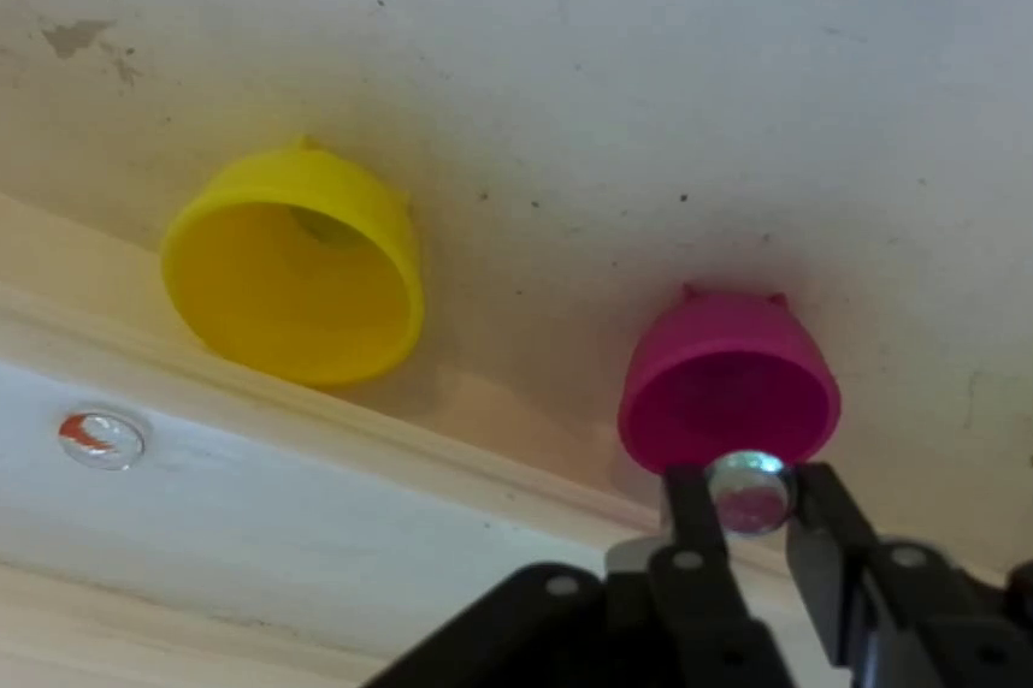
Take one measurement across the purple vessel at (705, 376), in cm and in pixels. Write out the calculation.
Physical span ≈ 5.1 cm
Edge pixels: (624, 382), (828, 368)
Apparent span = sqrt((828 - 624)^2 + (382 - 368)^2) = 204 px
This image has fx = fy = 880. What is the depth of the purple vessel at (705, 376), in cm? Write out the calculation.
Distance = focal length * physical span / apparent span = 880 * 5.1 / 204 = 22.0 cm
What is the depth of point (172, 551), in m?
0.22
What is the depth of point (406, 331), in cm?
21.3
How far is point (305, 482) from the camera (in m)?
0.20
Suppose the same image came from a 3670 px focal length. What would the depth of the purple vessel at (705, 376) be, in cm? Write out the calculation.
Distance = focal length * physical span / apparent span = 3670 * 5.1 / 204 = 91.8 cm
